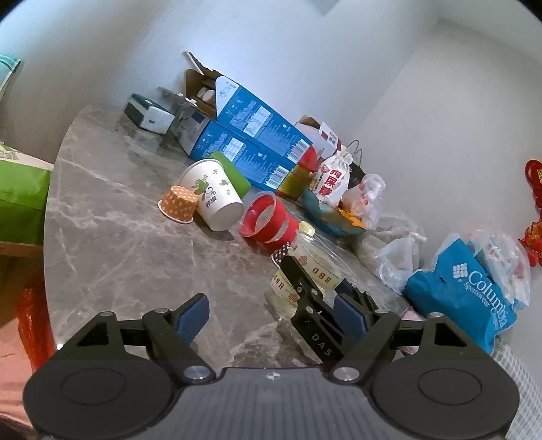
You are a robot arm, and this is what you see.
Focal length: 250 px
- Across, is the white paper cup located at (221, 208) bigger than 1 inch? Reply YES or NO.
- YES
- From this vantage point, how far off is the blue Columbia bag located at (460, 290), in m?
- 0.581 metres
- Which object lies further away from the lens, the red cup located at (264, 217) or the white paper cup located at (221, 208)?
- The red cup
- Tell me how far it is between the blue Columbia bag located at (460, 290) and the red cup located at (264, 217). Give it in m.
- 0.631 metres
